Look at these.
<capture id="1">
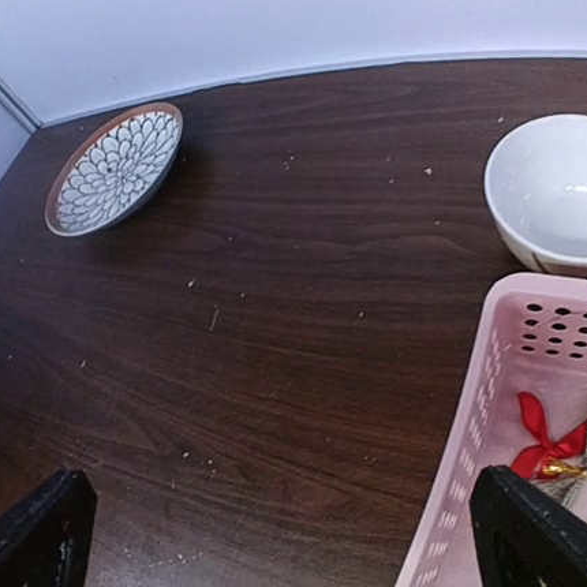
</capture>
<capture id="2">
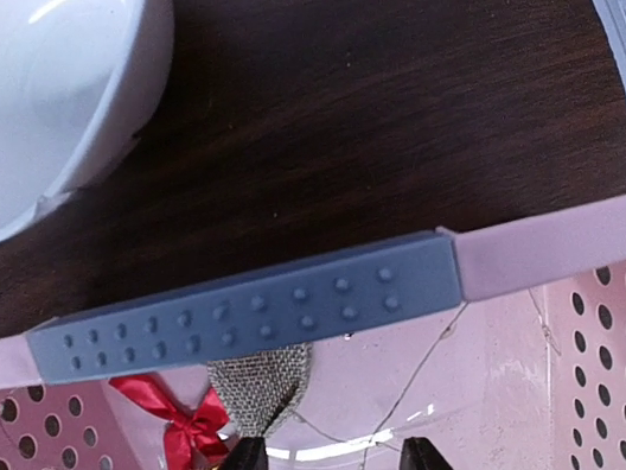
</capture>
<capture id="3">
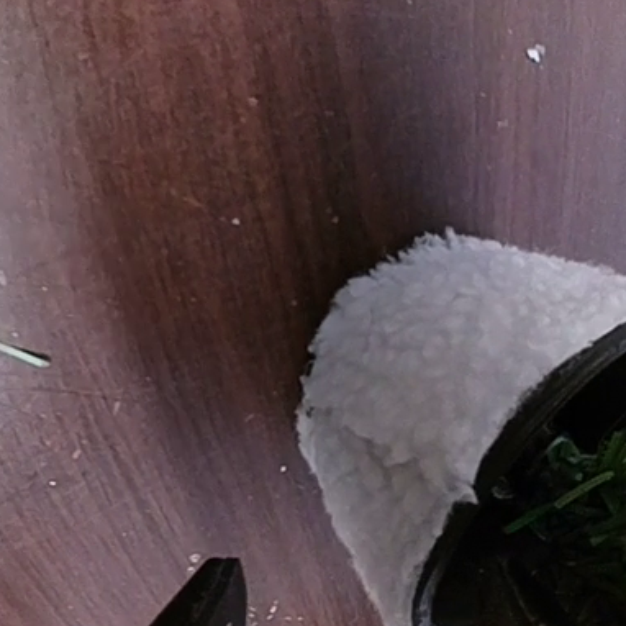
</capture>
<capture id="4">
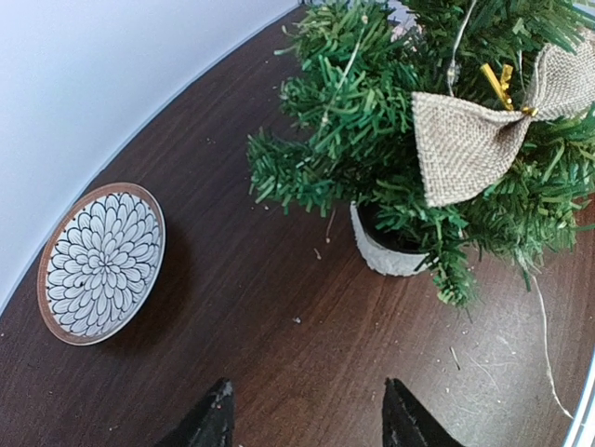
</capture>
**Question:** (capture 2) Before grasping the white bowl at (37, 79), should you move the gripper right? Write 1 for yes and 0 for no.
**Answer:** 0

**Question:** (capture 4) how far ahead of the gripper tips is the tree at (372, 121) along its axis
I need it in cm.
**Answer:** The tree at (372, 121): 6.6 centimeters.

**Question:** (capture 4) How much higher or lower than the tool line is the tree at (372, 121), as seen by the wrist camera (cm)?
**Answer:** Just 7.8 centimeters up.

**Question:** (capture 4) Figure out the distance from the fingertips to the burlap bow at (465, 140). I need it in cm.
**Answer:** Around 10.2 centimeters to the burlap bow at (465, 140).

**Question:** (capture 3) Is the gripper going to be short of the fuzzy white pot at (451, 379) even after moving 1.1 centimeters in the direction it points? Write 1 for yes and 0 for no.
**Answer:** 1

